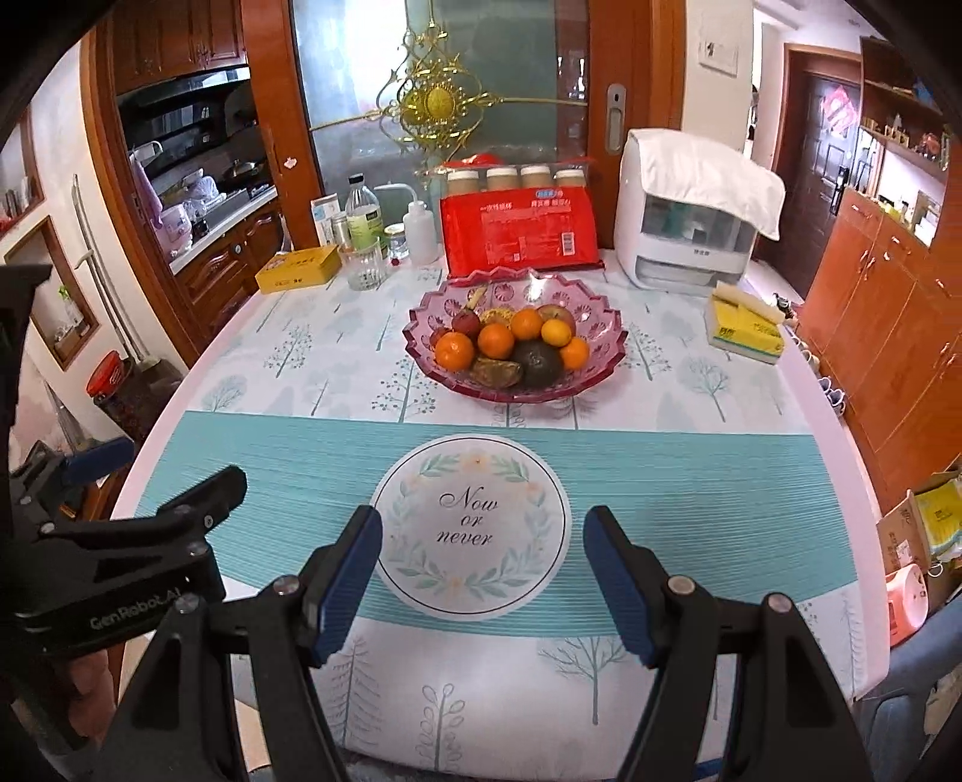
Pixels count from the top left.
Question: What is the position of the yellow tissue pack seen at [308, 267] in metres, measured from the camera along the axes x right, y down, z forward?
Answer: (-0.358, -0.302, 0.655)

